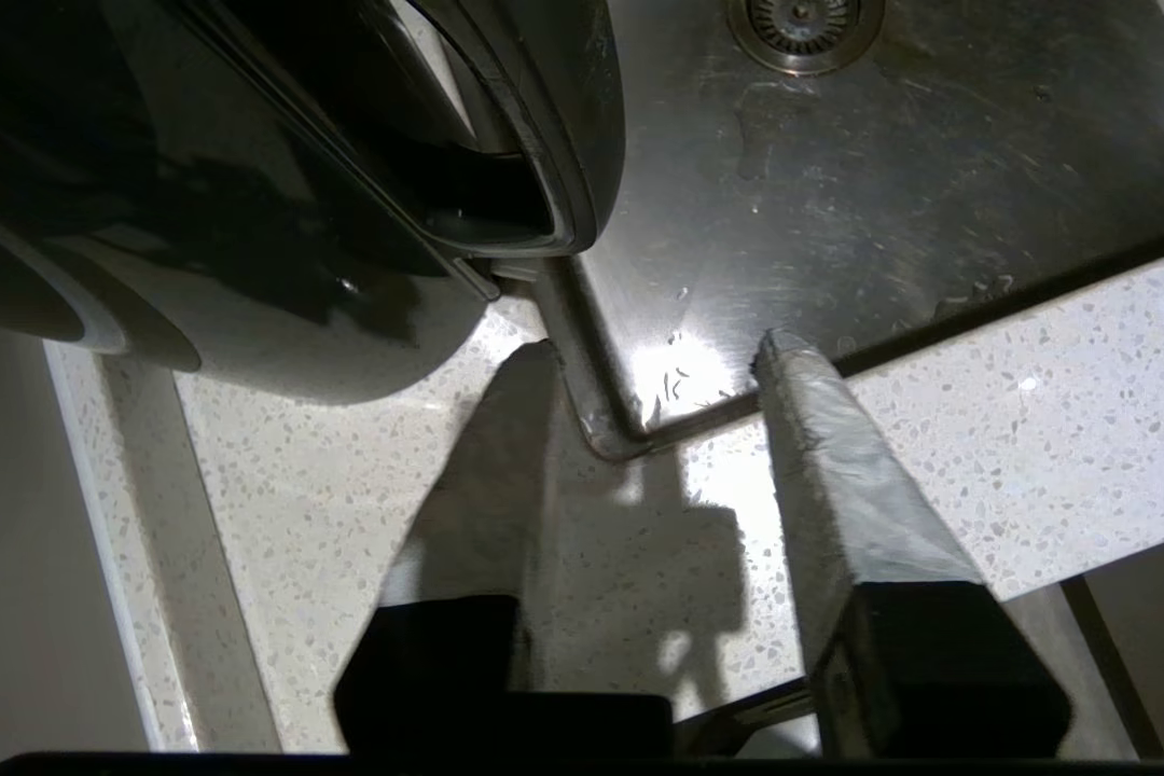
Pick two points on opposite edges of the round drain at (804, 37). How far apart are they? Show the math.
Actual span ≈ 10.6 cm
Edge pixels: (735, 37), (874, 37)
Span in the image = 874 - 735 = 139 px
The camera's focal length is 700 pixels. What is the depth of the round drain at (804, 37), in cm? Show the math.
Distance = focal length × actual span / span in the image = 700 × 10.6 / 139 = 53.4 cm
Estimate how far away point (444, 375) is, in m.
0.29
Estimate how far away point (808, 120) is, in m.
0.53
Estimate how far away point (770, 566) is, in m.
0.27
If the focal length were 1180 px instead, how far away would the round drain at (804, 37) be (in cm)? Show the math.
Distance = focal length × actual span / span in the image = 1180 × 10.6 / 139 = 90.0 cm
